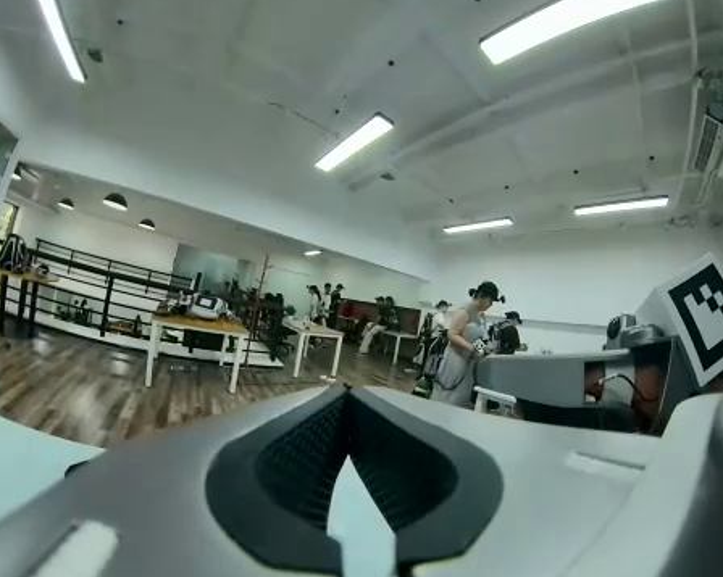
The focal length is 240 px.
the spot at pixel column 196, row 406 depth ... 1.9 m
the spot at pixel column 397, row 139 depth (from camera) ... 3.0 m
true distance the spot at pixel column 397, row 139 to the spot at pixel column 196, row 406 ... 3.9 m
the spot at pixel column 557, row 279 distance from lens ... 3.8 m
